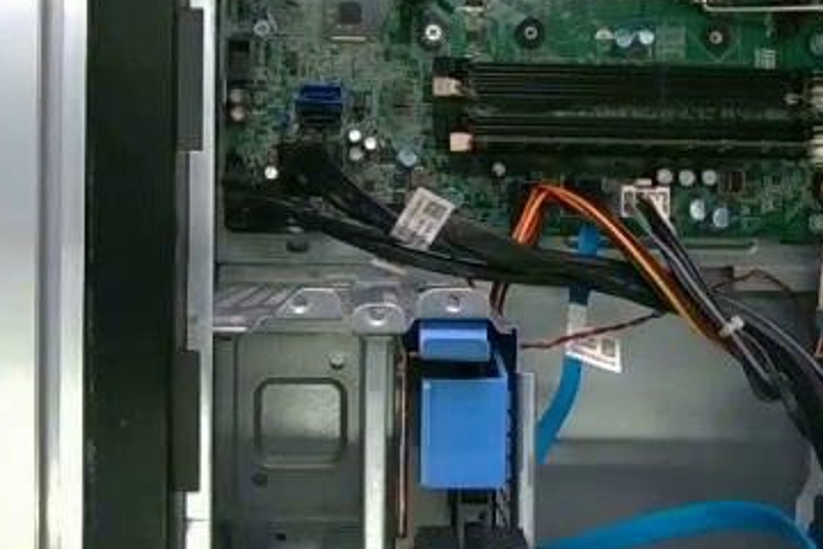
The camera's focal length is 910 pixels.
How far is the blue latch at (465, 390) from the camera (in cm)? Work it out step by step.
True span ≈ 4.0 cm
Endpoints: (465, 321), (465, 488)
Span in pixels = 488 − 321 = 167 px
Distance from the camera = focal length × true span / span in pixels = 910 × 4.0 / 167 = 21.8 cm
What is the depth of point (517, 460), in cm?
22.5
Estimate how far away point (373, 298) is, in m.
0.222
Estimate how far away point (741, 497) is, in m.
0.378
